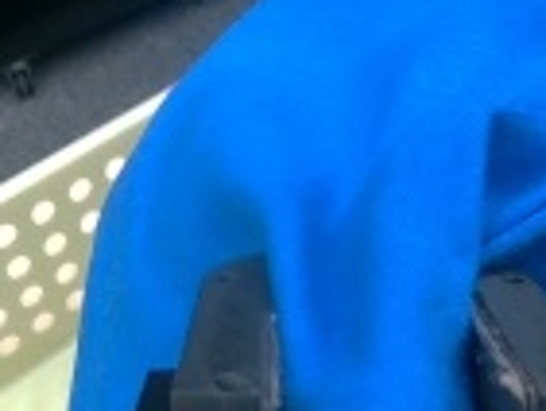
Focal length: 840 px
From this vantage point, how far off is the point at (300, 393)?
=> 8.5 centimetres.
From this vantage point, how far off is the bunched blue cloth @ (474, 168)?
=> 9.6 centimetres.
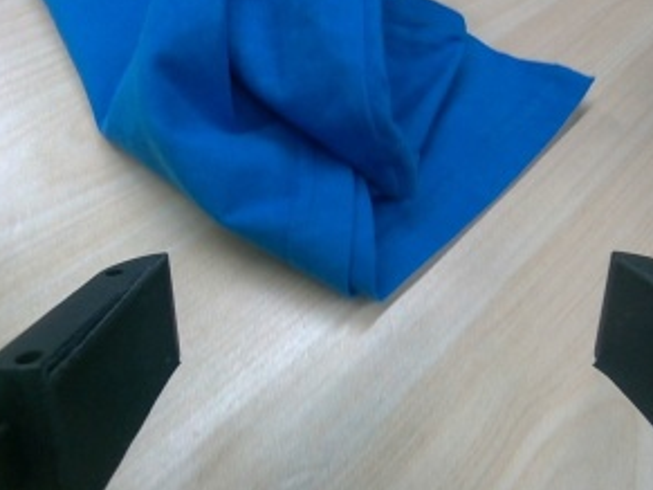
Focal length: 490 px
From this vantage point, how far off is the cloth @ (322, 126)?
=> 15.4 centimetres.
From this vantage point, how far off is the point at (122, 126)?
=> 16.3 centimetres.
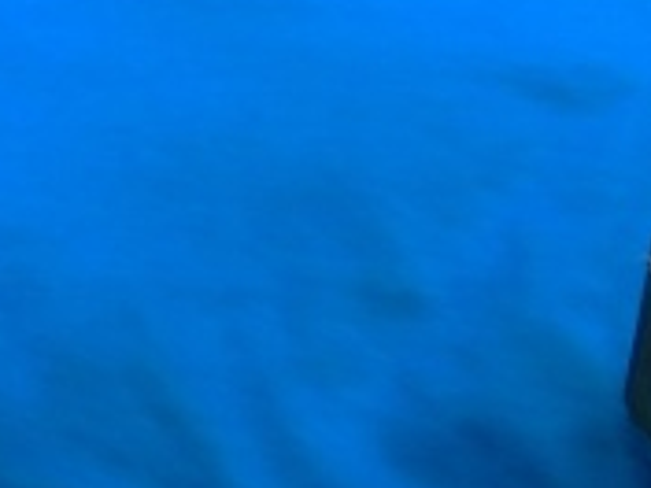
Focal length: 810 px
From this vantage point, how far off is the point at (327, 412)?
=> 9.8 centimetres.
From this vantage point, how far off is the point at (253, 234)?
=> 10.7 centimetres.
